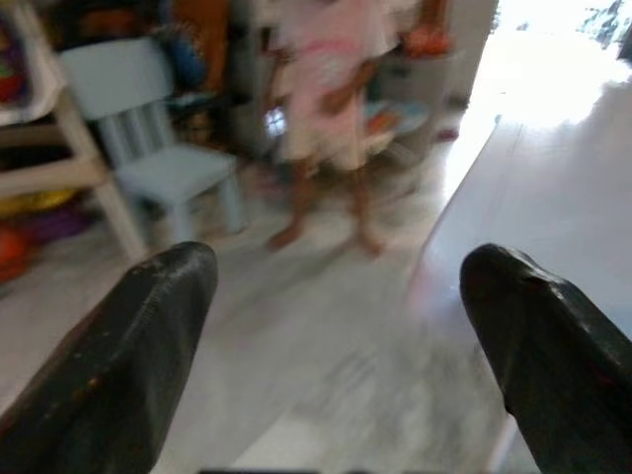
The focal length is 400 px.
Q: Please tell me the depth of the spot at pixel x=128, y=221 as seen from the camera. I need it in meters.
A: Around 1.139 m.
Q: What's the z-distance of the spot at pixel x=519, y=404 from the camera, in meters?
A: Around 0.079 m.
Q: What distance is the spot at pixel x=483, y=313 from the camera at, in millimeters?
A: Around 94 mm.
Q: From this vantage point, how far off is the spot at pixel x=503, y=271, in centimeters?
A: Around 8.5 cm.
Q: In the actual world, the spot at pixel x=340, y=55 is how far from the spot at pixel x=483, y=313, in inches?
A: Around 40.4 in.
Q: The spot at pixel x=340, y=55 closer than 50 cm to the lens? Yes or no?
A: No.
